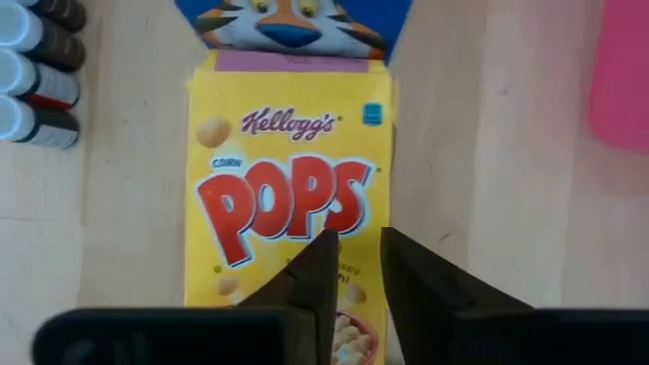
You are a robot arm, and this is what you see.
> How much extra distance from the camera does point column 71, row 133 have compared with point column 262, row 243?
4.8cm.
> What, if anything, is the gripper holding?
It doesn't appear to be holding anything; its fingers are just in front of a yellow box.
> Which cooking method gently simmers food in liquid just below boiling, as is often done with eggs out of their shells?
Poaching
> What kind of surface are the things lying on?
A light wooden surface
> Checking: how far is the yellow box at column 289, row 193 from point column 196, row 44?
10.3cm.
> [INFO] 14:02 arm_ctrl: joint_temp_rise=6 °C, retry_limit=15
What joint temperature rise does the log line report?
The log line reports a joint temperature rise of 6 °C.
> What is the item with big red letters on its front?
It is a box of Kellogg's Corn Pops cereal.
